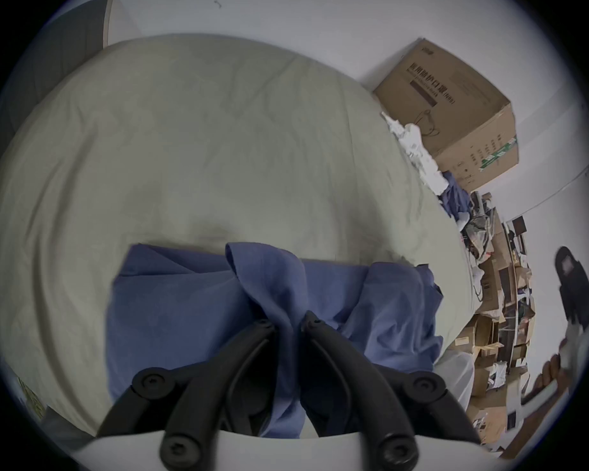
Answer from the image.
Give me the depth of the point at column 397, row 245.
Options: 555 millimeters | 149 millimeters | 78 millimeters | 288 millimeters
288 millimeters
Distance from the point at column 402, row 256 to the point at column 384, row 91?
Options: 258 millimeters | 1852 millimeters | 497 millimeters | 960 millimeters
960 millimeters
Work out whether the point at column 326, row 167 or the point at column 255, row 148 is the more distant one.
Options: the point at column 326, row 167 | the point at column 255, row 148
the point at column 326, row 167
How far does the camera sit from the point at column 402, row 256?
Options: 579 millimeters | 286 millimeters
286 millimeters
